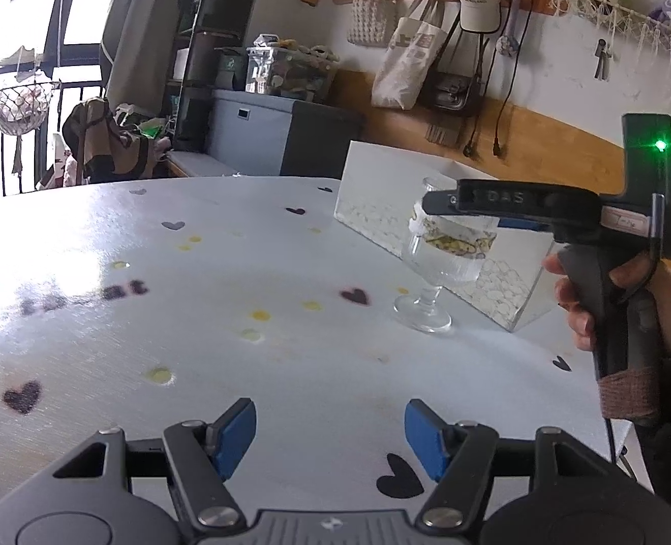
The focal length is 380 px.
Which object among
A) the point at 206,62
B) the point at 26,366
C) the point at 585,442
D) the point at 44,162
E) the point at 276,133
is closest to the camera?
the point at 26,366

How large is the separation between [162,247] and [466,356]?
299mm

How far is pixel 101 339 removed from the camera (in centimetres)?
21.3

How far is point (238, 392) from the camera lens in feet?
0.676

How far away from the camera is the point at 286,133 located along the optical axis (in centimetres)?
126.9

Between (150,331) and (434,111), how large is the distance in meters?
1.205

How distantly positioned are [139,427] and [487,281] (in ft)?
1.092

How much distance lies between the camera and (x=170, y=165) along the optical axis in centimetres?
155.9

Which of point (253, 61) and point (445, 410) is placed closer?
point (445, 410)

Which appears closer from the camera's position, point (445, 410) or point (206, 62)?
point (445, 410)

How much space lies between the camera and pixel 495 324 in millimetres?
361

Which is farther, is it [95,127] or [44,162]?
[44,162]

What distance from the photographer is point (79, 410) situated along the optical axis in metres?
0.159

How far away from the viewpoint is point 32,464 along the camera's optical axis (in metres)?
0.120

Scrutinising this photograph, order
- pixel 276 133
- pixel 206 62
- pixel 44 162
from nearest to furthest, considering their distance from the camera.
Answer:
pixel 276 133 < pixel 206 62 < pixel 44 162

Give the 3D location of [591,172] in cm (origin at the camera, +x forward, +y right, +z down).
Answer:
(84.3, 69.9, -29.7)

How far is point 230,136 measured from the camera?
1549 mm

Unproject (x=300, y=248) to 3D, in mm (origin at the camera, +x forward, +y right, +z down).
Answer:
(416, -38, -26)

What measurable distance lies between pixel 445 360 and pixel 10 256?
410 millimetres

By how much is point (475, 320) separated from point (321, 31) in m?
1.774

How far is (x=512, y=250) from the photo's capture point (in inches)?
13.33

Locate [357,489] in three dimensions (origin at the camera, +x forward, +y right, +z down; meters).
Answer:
(0.164, 0.011, 0.106)

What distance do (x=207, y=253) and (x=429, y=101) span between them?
3.405ft
